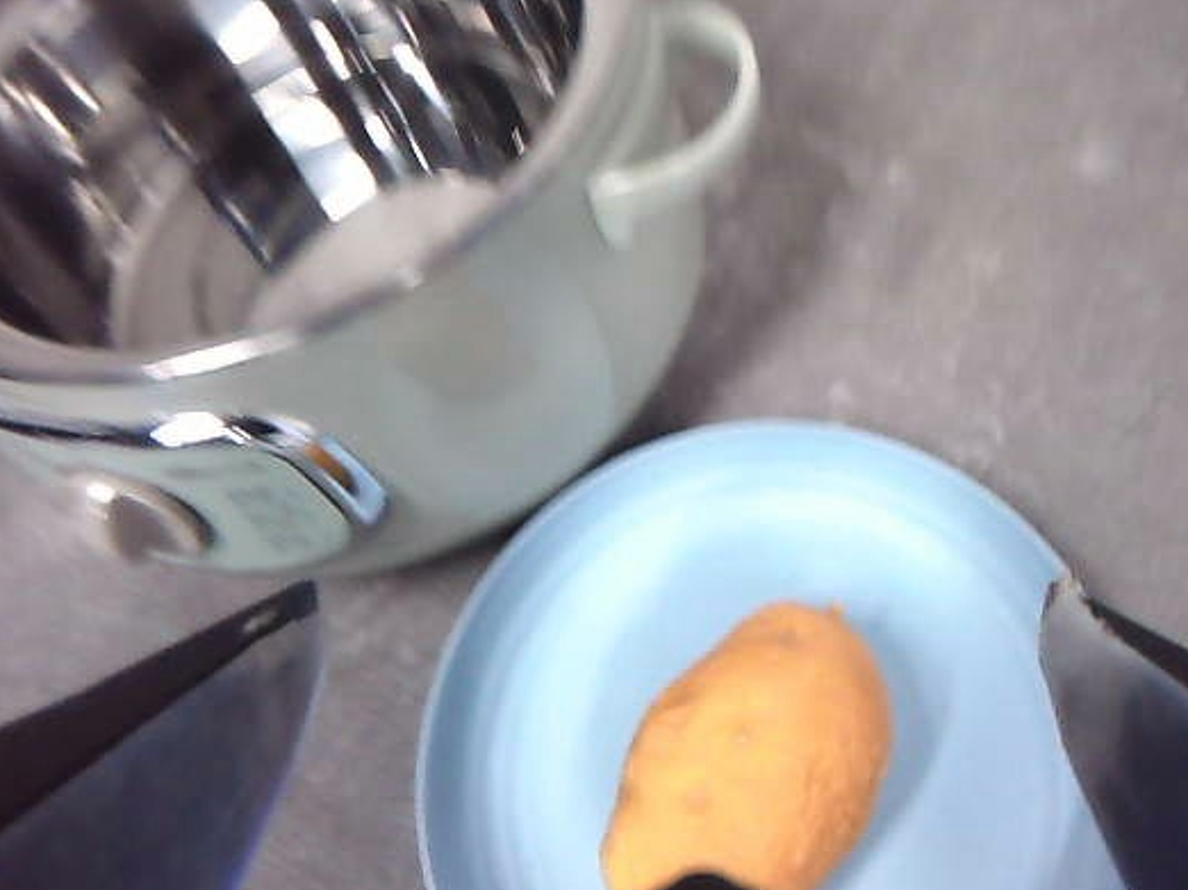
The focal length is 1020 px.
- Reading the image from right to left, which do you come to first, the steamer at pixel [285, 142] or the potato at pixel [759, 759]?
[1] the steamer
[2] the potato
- [2] the potato
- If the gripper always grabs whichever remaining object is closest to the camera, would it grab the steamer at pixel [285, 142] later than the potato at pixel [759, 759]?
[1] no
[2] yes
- [2] yes
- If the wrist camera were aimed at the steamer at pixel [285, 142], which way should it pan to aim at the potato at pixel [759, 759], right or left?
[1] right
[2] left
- [1] right
